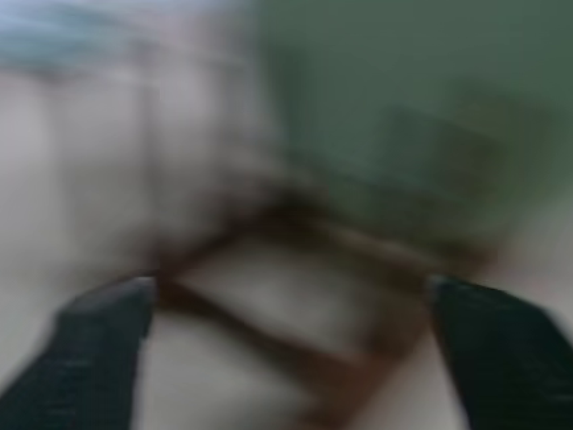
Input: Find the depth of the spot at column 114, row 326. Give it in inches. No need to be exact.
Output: 3 inches
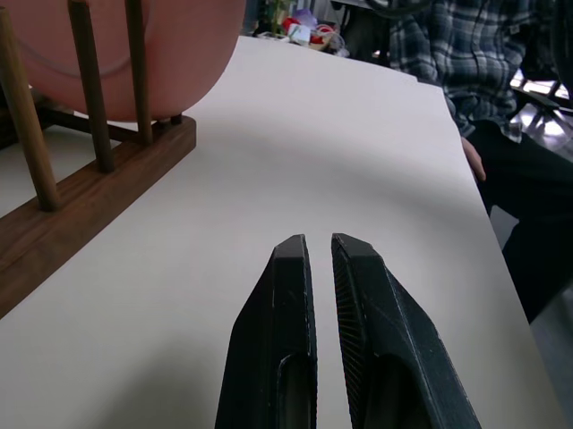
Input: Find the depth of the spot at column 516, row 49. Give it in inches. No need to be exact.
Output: 38 inches
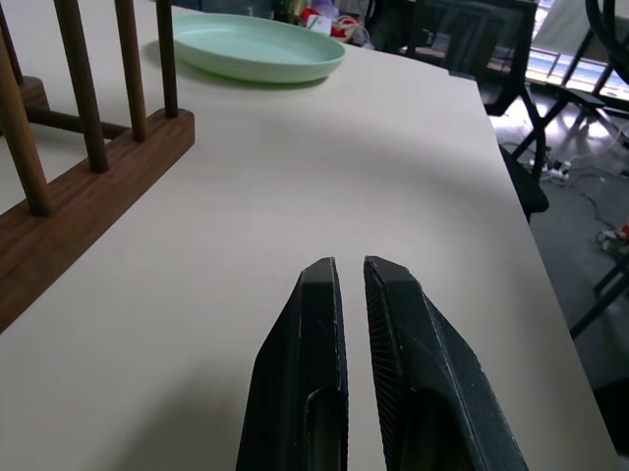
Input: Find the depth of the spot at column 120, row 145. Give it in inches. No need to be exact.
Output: 8 inches
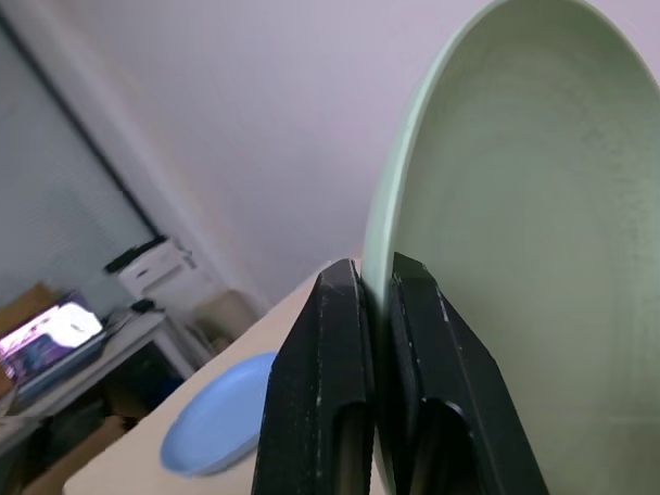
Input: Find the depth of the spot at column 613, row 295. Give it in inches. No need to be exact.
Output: 7 inches
